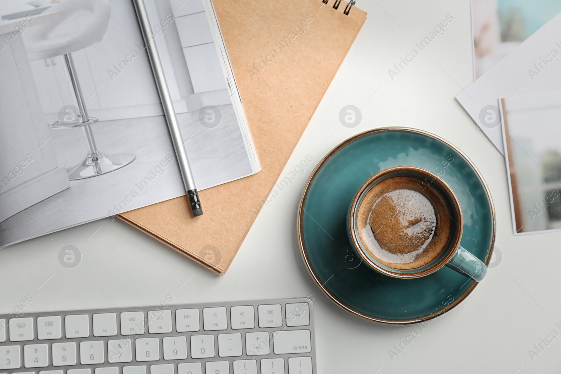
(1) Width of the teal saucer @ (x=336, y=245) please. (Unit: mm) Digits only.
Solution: 135
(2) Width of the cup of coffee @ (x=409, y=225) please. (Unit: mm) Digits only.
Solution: 72
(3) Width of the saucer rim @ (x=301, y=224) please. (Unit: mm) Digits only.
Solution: 135
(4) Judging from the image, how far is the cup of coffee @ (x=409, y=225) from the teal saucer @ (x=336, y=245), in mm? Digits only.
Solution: 52
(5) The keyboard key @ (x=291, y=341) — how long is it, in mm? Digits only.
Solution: 26
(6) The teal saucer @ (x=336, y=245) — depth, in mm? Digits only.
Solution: 330
